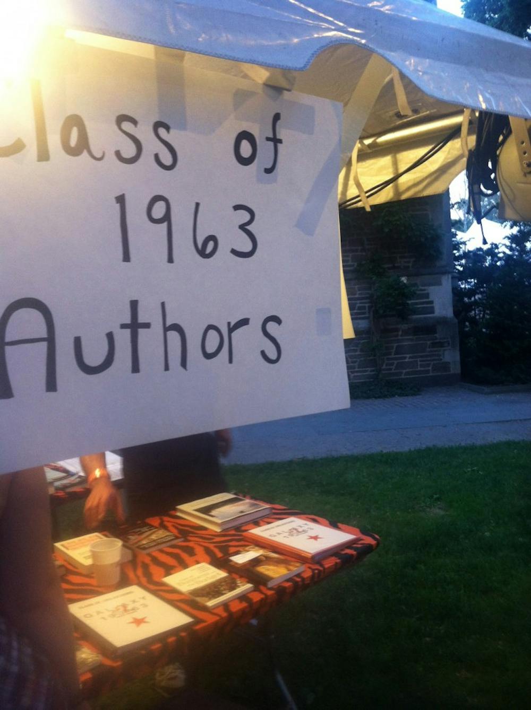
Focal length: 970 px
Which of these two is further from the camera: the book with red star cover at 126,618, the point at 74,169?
book with red star cover at 126,618

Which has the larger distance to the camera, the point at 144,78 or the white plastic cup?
white plastic cup

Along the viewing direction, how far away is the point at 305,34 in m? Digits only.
1.71

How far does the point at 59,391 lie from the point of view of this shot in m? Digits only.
1.56

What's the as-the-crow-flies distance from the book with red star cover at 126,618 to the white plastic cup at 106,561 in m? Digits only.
0.19

